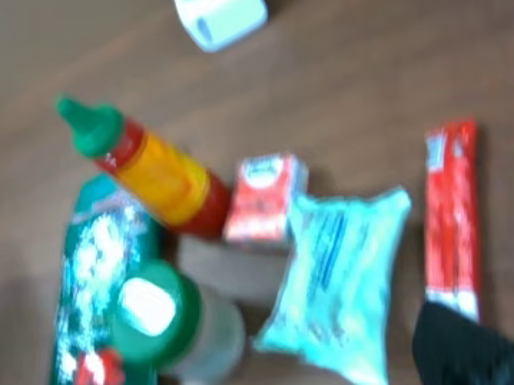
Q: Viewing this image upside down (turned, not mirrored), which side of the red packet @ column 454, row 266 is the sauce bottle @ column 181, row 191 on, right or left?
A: Right.
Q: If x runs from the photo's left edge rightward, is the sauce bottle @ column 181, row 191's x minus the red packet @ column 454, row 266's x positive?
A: No.
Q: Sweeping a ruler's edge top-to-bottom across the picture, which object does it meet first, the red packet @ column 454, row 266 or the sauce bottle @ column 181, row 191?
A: The sauce bottle.
